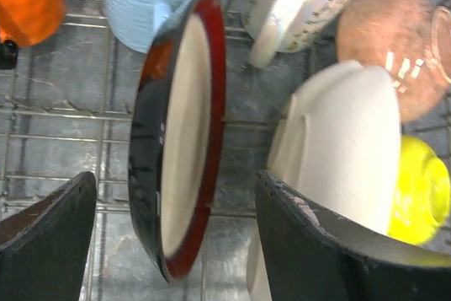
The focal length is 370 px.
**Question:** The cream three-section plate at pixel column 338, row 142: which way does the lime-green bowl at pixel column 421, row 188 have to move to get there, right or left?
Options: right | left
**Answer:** left

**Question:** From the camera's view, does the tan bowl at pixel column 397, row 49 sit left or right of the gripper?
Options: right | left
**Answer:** right

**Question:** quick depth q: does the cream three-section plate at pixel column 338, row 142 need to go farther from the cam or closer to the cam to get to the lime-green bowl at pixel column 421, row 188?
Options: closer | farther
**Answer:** farther

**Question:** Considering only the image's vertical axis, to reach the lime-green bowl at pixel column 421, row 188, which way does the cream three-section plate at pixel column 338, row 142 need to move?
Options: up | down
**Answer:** down

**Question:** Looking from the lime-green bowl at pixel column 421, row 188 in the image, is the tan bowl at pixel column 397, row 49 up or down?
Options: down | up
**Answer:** up

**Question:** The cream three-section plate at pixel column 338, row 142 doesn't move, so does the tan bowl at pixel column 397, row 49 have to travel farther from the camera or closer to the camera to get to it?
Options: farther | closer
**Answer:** closer

